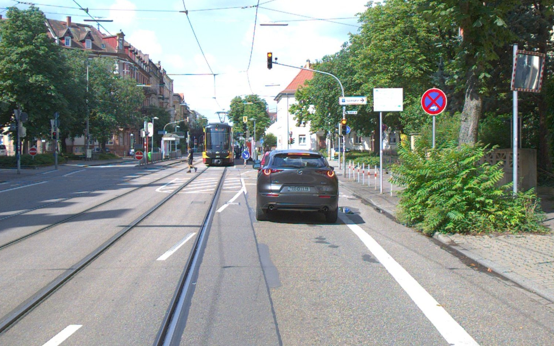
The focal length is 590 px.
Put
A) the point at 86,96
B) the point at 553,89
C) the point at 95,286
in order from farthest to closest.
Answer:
the point at 86,96, the point at 553,89, the point at 95,286

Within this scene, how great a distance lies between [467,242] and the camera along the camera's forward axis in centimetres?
1053

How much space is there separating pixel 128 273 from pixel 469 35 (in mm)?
8365

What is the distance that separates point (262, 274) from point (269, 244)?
86.9 inches

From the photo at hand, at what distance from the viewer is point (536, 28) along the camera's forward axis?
17.6 m

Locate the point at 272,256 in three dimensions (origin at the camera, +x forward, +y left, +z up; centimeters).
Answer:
(860, 7, -115)

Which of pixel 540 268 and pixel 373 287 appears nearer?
pixel 373 287

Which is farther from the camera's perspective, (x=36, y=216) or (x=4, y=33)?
(x=4, y=33)

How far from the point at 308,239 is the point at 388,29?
29.2 metres

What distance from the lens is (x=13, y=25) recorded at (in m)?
52.6

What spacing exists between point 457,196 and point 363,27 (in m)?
32.9

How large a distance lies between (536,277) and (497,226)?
11.6 feet

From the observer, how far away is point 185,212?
1424 centimetres

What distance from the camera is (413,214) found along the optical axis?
12.6 metres

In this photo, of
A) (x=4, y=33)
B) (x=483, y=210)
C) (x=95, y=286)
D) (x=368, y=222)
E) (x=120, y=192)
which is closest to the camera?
(x=95, y=286)

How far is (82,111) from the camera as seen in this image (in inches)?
2313

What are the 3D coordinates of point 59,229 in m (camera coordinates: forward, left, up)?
(11.33, 4.14, -1.02)

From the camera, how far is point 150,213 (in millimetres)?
14154

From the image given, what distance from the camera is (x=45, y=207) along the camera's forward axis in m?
15.6

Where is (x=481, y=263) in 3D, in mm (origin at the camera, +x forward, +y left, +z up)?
(8870, -3039, -1283)

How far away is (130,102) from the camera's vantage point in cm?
7497

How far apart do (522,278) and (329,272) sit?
247cm

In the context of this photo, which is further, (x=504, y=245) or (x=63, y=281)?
(x=504, y=245)
